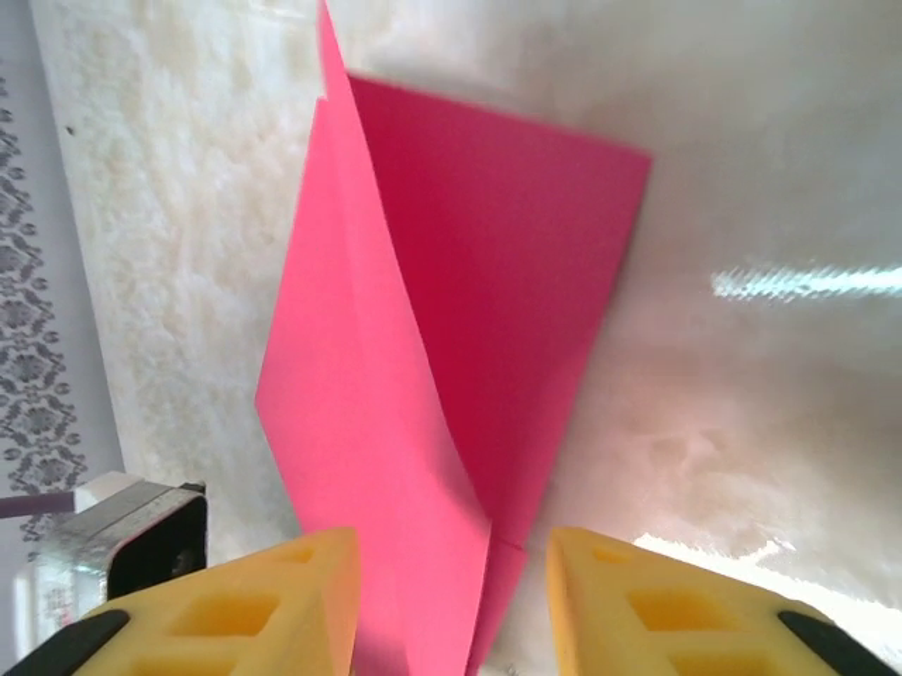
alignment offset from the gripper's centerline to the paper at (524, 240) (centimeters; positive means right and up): [1.8, 3.5]
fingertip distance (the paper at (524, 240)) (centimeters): 7.9
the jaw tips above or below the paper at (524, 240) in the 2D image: below
